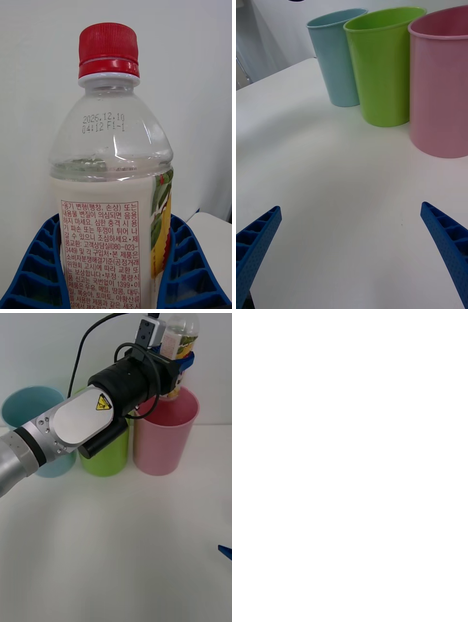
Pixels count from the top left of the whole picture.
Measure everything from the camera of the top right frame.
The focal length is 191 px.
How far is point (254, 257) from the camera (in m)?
0.110
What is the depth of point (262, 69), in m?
1.664
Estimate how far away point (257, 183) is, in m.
0.423
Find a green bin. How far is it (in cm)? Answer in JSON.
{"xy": [384, 67], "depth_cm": 38.1}
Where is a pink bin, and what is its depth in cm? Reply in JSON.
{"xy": [441, 87], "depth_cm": 29.3}
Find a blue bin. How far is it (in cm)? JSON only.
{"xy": [340, 58], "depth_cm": 48.4}
